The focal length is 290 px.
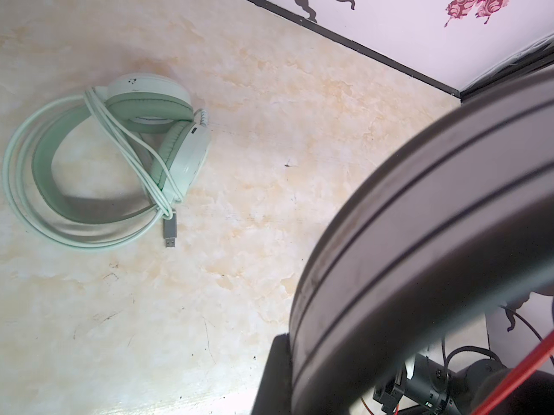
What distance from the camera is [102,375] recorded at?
373 mm

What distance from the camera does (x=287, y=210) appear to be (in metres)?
0.506

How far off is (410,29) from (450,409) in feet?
2.283

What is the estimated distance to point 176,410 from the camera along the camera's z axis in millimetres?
401

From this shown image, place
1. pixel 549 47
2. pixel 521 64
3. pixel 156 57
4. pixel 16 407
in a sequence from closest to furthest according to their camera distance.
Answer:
pixel 16 407
pixel 156 57
pixel 549 47
pixel 521 64

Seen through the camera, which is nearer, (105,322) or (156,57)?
(105,322)

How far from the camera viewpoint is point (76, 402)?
36.1 centimetres

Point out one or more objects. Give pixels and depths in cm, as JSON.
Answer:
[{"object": "mint-green headset", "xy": [147, 93], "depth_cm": 33.6}]

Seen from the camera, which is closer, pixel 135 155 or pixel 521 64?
pixel 135 155

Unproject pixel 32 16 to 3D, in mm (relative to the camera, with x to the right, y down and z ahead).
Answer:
(-319, -235, 384)

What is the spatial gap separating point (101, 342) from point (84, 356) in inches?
0.76

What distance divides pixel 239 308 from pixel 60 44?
0.423 m

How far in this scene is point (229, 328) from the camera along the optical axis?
1.447 ft

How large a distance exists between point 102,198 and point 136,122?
0.110 meters

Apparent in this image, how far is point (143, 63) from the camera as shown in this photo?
0.435m

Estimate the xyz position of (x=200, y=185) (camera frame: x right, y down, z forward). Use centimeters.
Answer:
(-11.5, -3.4, 44.9)

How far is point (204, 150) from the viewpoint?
0.364 metres

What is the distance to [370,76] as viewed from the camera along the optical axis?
64.4 cm
